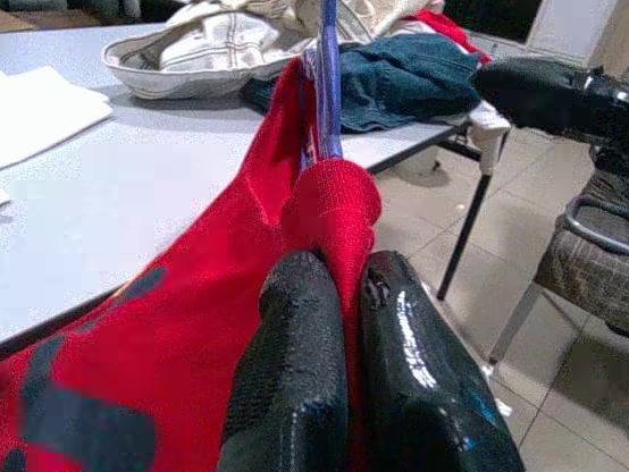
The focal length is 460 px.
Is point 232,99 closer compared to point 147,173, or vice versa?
point 147,173

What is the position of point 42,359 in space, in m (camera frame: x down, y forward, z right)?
(0.064, 0.237, -0.141)

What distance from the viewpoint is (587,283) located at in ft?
3.456

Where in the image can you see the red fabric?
[165, 338]

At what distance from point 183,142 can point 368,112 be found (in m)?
0.245

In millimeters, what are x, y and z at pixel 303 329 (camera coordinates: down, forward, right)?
(13, 66, -1)

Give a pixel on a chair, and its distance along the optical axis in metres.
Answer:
(606, 281), 1.029 metres

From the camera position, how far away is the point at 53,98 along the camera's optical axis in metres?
0.539

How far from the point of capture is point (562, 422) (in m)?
1.231

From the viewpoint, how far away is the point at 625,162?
23.8 centimetres

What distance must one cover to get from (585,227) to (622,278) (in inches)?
5.46

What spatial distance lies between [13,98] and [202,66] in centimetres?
22.0

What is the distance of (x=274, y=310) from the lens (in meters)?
0.071

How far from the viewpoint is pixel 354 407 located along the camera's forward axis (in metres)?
0.067

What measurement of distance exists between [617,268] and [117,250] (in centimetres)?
105.0

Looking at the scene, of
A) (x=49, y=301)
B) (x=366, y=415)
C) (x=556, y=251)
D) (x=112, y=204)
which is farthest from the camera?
(x=556, y=251)

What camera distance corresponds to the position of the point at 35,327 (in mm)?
277

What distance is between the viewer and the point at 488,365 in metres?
1.352

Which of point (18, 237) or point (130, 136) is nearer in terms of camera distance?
point (18, 237)

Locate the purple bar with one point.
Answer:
[328,65]
